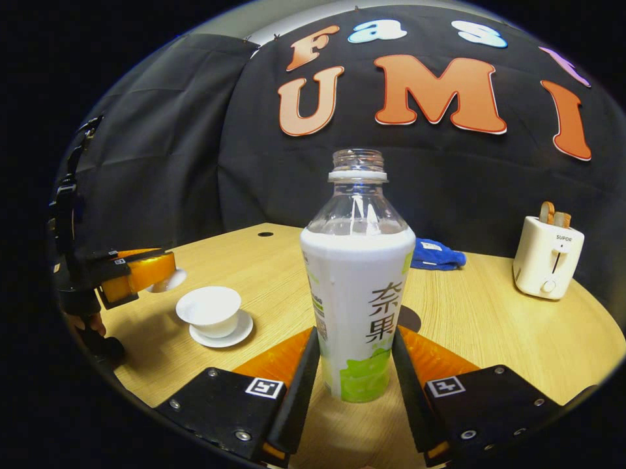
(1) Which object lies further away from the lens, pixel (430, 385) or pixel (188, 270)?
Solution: Pixel (188, 270)
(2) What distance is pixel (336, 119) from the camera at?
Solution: 520 millimeters
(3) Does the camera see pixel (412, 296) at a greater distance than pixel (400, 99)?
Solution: No
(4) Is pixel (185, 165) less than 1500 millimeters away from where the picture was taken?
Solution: Yes
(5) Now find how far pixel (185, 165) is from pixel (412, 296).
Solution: 948 millimeters
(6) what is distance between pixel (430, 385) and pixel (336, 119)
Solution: 650 millimeters
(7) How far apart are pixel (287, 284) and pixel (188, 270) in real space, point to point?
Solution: 283 millimeters
